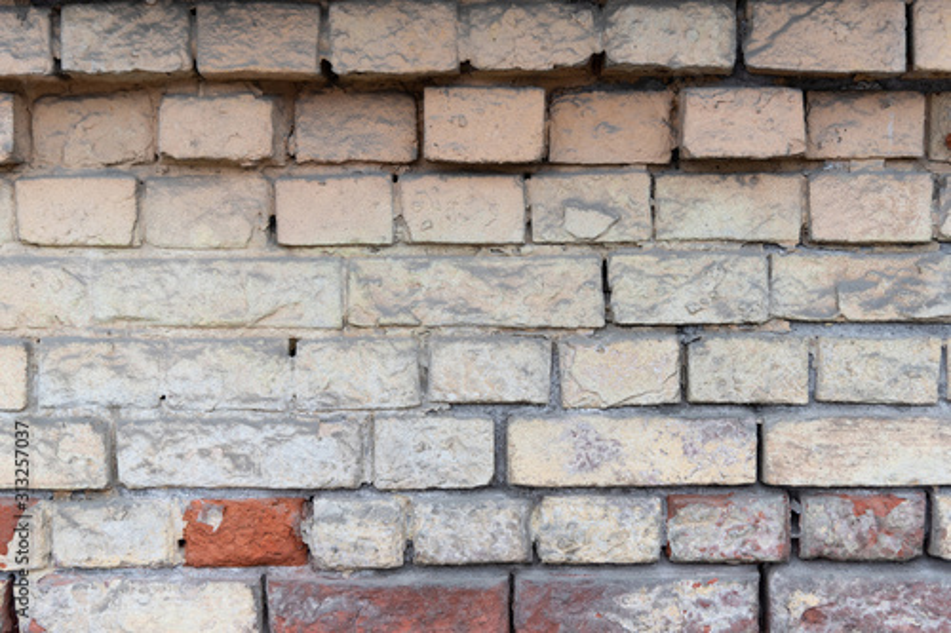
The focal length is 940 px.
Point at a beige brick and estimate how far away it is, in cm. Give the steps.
Location: (630, 451)
Edge pixels: (508, 451), (756, 451)
Apparent size = 756 - 508 = 248 px
Physical size: about 24.8 cm
Depth = focal length * physical size / apparent size = 940 * 24.8 / 248 = 94.0 cm
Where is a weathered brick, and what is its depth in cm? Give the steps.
Location: (476, 291)
Edge pixels: (349, 291), (603, 295)
Apparent size = sqrt((603 - 349)^2 + (295 - 291)^2) = 254 px
Physical size: about 25.7 cm
Depth = focal length * physical size / apparent size = 940 * 25.7 / 254 = 95.1 cm
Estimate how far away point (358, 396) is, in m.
0.95
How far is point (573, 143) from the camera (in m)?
0.95
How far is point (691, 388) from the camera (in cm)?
94.2
